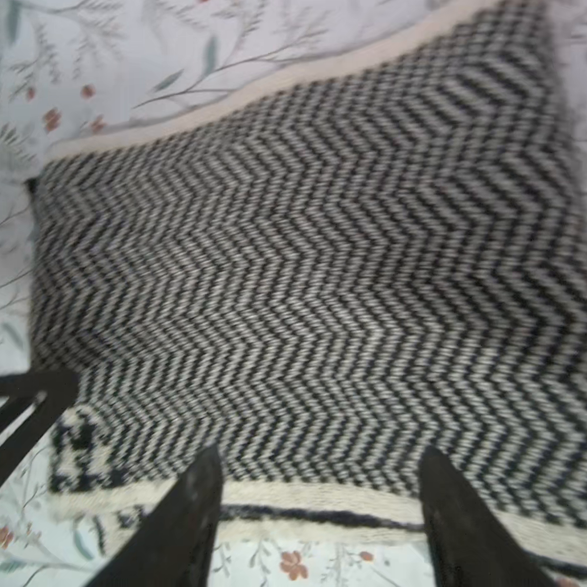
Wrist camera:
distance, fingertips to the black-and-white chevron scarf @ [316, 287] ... 107 mm
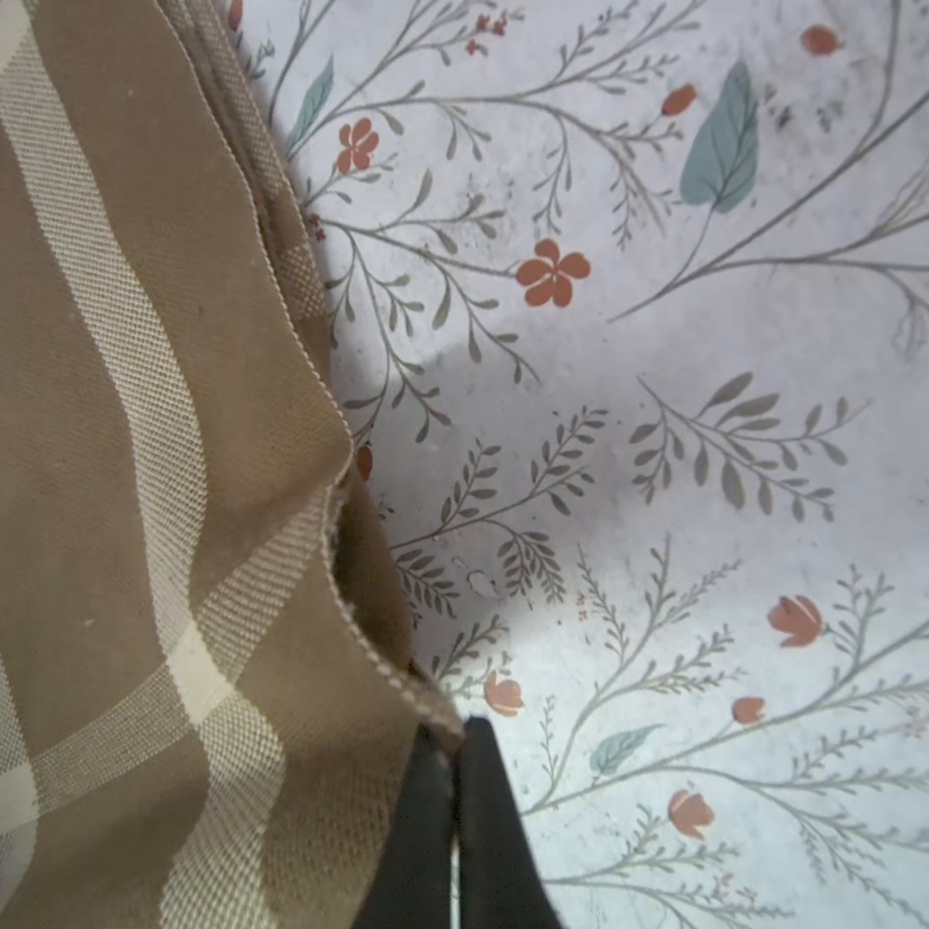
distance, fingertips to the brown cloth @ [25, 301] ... 230 mm
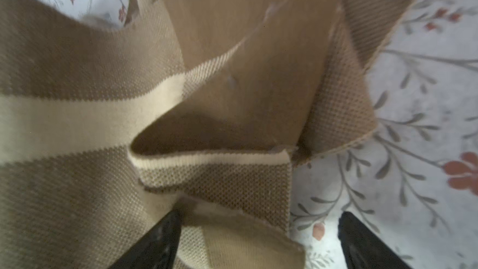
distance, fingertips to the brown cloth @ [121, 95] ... 121 mm
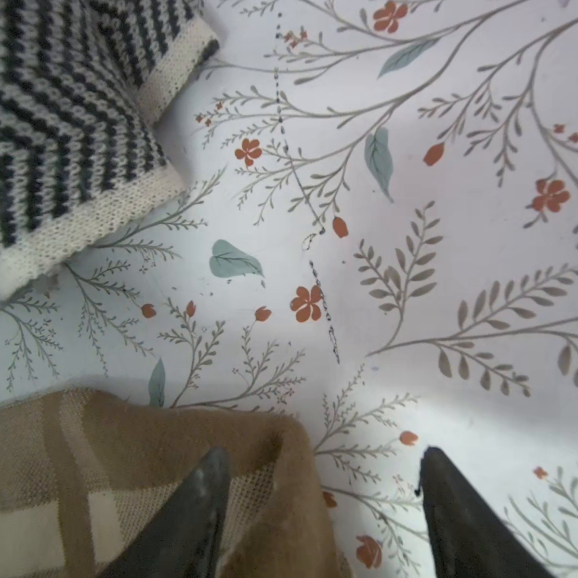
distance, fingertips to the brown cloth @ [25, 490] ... 213 mm
